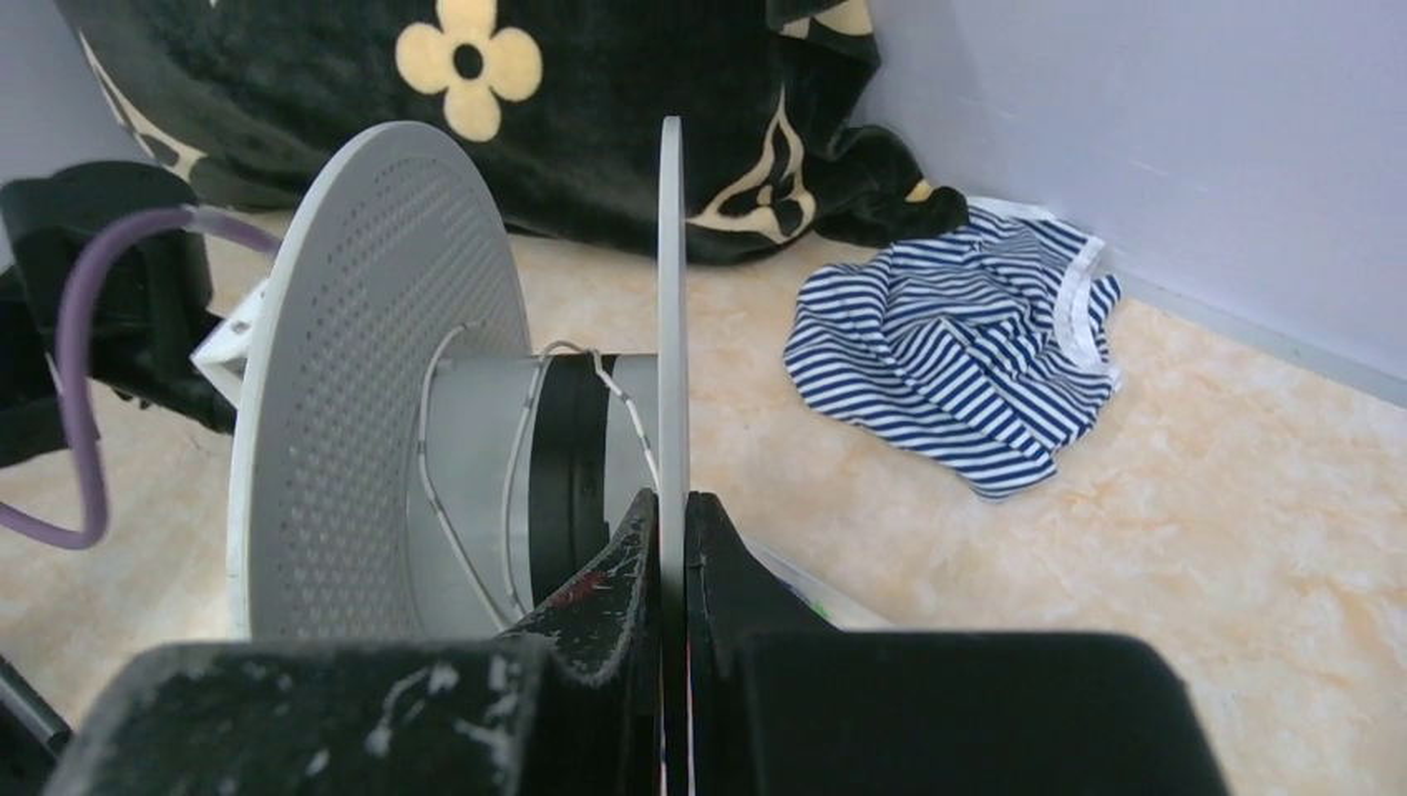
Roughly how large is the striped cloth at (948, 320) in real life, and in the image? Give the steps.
Actual size ≈ 21.7 cm
Edge pixels: (839, 264), (1106, 401)
Size in pixels = √((1106 − 839)² + (401 − 264)²) = 300 px
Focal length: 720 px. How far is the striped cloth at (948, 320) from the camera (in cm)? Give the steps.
Depth = focal length × actual size ÷ size in pixels = 720 × 21.7 ÷ 300 = 52.1 cm
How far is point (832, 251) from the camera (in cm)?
61.4
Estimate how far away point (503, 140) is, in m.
0.522
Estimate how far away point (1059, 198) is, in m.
0.574
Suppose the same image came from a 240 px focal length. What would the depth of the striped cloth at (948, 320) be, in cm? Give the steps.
Depth = focal length × actual size ÷ size in pixels = 240 × 21.7 ÷ 300 = 17.4 cm
